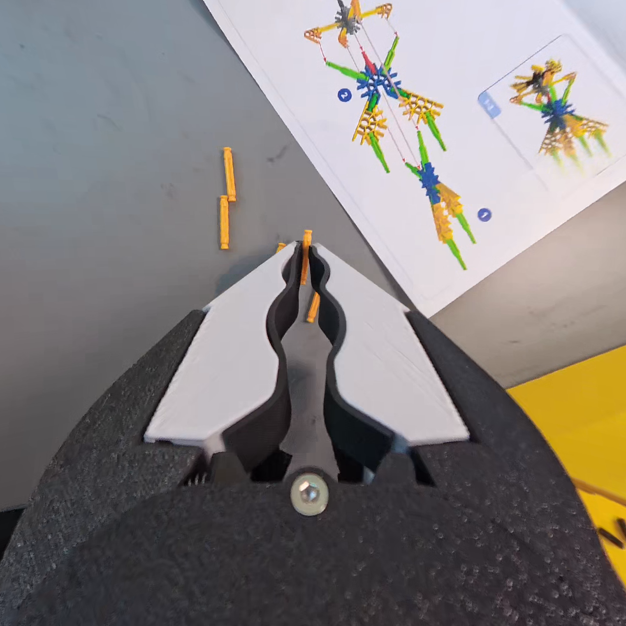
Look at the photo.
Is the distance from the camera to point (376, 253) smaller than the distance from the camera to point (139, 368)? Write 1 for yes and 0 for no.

0

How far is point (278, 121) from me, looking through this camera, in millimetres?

Depth: 150 mm.

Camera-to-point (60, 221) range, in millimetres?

I'd estimate 148 mm.

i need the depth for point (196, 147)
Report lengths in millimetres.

Roughly 148 mm from the viewpoint.

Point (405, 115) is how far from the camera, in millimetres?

The depth is 153 mm.

